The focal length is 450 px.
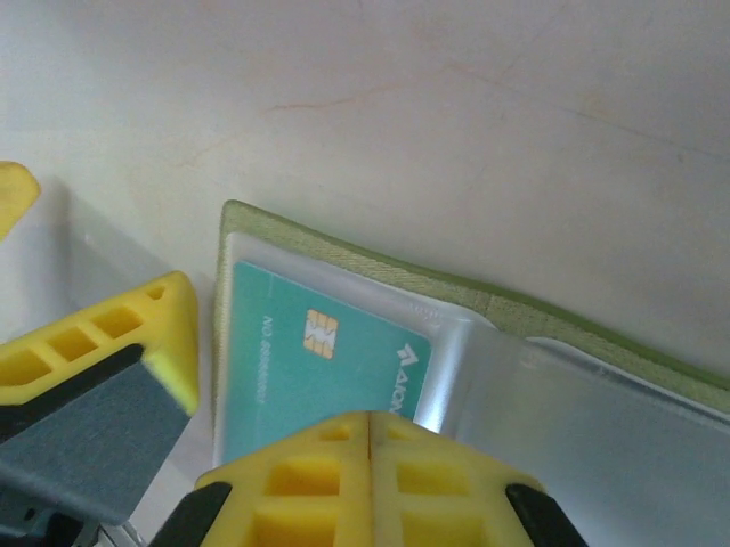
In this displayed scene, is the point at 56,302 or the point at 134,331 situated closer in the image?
the point at 134,331

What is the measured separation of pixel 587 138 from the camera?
7.9 cm

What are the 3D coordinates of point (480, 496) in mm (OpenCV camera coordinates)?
(16, 31, 62)

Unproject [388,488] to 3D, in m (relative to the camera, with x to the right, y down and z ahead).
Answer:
(0.004, 0.030, 0.063)

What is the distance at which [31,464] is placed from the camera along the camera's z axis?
0.09 meters

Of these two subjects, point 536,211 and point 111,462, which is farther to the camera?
point 111,462

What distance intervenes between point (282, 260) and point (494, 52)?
6.2cm

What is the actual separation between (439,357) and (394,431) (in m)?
0.02

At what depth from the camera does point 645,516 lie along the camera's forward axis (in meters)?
0.09

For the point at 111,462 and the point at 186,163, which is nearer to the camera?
the point at 111,462

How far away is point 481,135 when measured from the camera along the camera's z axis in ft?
0.29

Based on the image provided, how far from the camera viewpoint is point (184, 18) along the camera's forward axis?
0.420 ft

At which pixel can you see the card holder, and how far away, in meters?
[341, 258], 0.102 meters

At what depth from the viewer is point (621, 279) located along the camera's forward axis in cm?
8.2

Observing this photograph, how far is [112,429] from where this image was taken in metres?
0.11

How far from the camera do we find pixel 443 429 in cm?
10.0

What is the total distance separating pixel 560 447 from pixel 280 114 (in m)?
0.10
